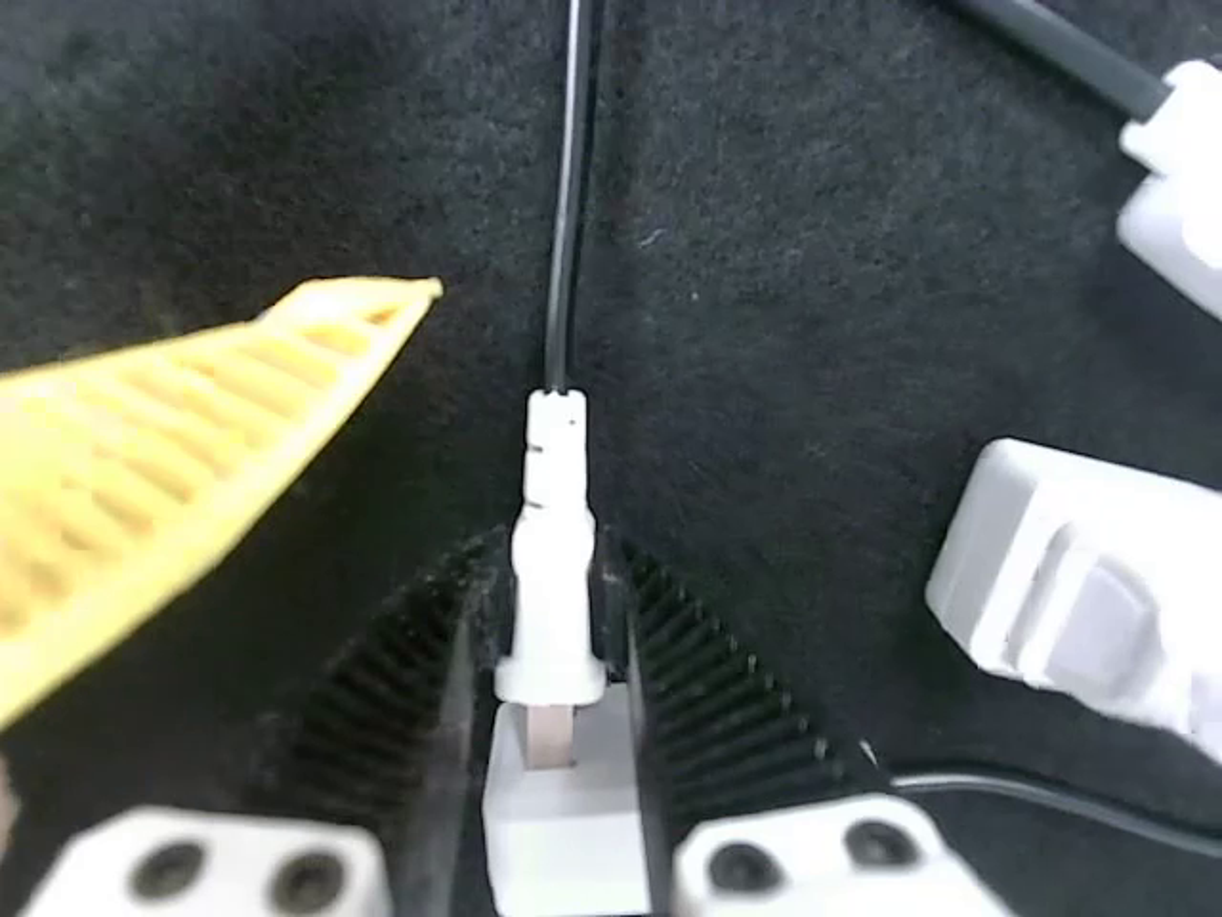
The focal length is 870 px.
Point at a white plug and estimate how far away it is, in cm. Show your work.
Location: (548, 669)
Opposite edges: (549, 394), (549, 705)
Size in the image = 705 - 394 = 311 px
Physical size ≈ 4.4 cm
Distance = focal length · physical size / size in the image = 870 · 4.4 / 311 = 12.3 cm
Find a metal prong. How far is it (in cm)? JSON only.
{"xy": [548, 725], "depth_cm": 12.4}
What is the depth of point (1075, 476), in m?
0.119
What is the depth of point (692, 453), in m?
0.131
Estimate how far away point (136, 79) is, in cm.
11.5
